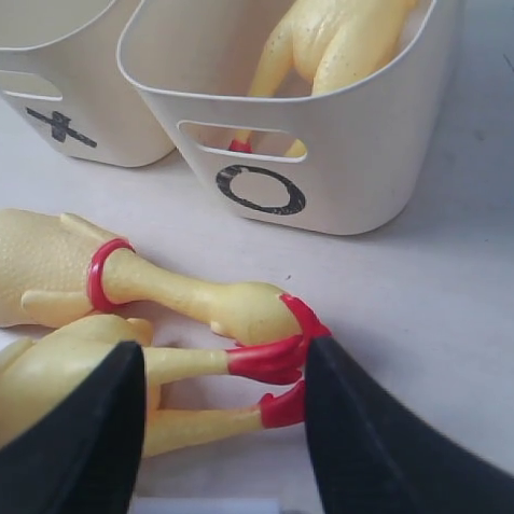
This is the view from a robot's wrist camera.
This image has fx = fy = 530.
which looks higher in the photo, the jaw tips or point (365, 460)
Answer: the jaw tips
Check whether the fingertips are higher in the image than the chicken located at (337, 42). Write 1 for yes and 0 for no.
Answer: 0
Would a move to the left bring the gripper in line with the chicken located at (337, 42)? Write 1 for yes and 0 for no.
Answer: 0
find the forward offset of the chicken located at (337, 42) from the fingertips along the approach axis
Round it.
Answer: approx. 10 inches
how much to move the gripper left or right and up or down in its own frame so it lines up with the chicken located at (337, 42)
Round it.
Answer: right: 3 inches, up: 3 inches
